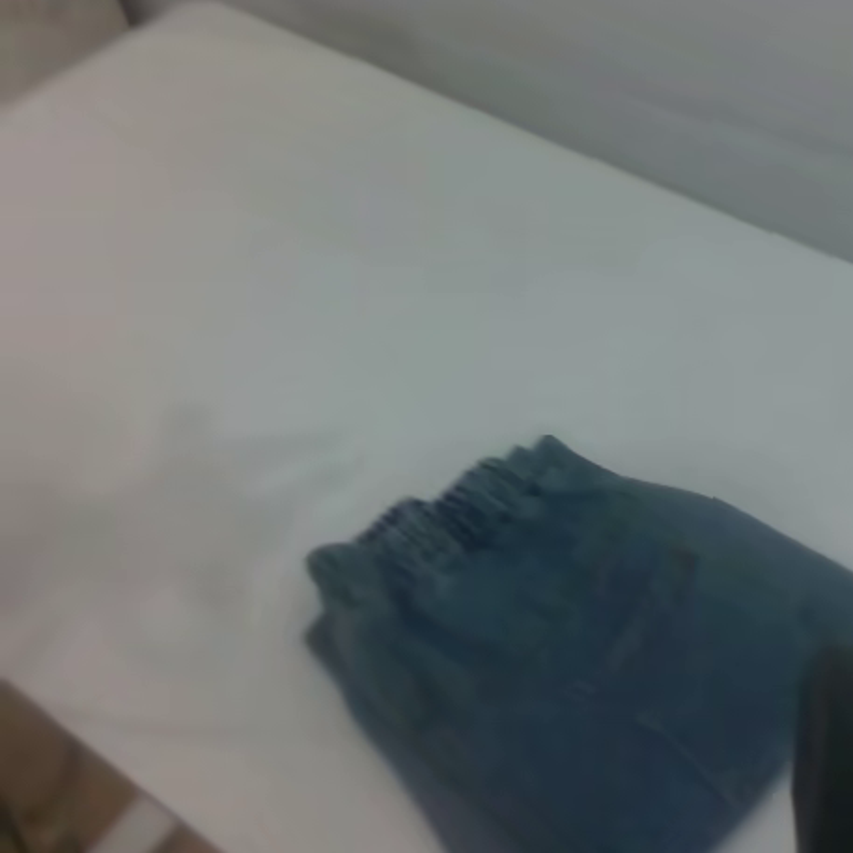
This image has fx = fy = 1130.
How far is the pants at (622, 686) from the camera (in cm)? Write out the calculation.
Actual size ~ 26.1 cm
Opposite edges: (391, 508), (765, 796)
Apparent size = sqrt((765 - 391)**2 + (796 - 508)**2) = 472 px
Depth = focal length * actual size / apparent size = 1130 * 26.1 / 472 = 62.5 cm
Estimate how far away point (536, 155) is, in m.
0.92
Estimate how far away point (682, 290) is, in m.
0.82
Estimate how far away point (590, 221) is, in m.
0.86
